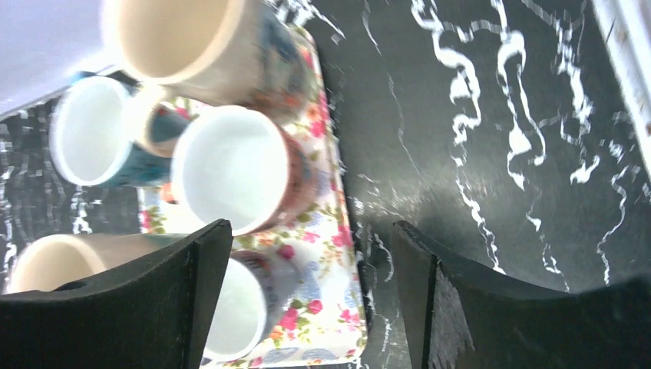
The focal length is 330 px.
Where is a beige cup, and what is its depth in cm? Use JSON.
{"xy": [209, 50], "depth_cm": 17.6}
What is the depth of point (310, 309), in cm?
29.4
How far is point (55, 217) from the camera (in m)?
0.403
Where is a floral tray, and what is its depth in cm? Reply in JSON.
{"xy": [317, 336], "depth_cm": 29.2}
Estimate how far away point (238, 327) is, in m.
0.222
